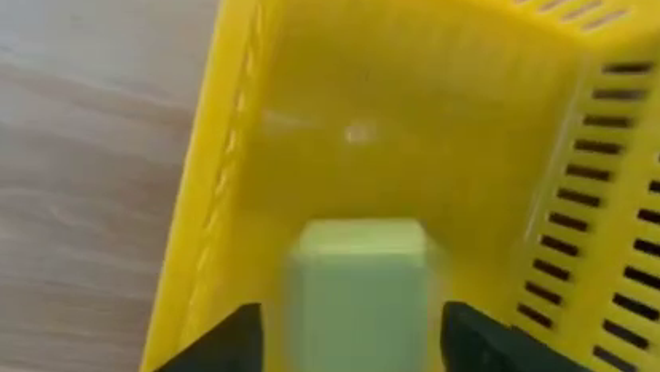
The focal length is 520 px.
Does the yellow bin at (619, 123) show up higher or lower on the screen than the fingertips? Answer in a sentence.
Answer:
The yellow bin at (619, 123) is higher in the photo.
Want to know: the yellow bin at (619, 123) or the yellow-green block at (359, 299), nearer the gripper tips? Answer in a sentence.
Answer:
Of the yellow bin at (619, 123) and the yellow-green block at (359, 299), the one with less distance to the fingertips is the yellow-green block.
